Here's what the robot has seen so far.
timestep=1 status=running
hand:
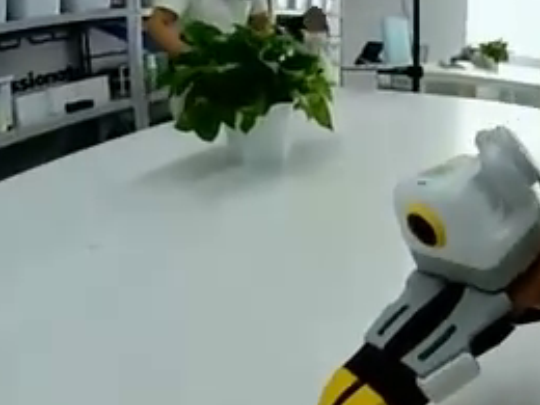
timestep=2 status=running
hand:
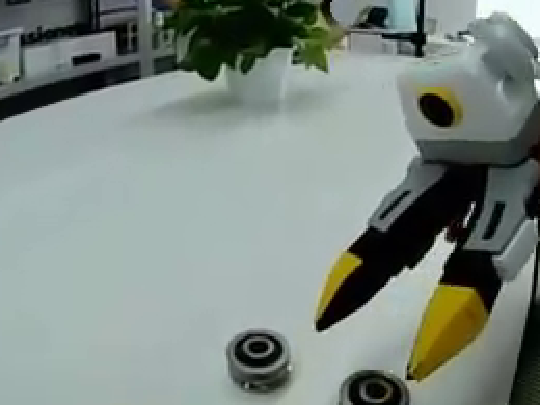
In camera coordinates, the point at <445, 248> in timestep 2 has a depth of 40.7 cm.
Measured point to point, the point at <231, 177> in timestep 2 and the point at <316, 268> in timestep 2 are 23.1 cm apart.
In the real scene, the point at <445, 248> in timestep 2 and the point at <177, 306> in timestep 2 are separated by 25.8 cm, point to point.
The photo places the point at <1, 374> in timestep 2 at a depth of 26.7 cm.
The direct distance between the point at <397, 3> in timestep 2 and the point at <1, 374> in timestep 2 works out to 220.7 cm.
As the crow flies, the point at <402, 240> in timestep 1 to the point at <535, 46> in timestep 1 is 524.4 cm.
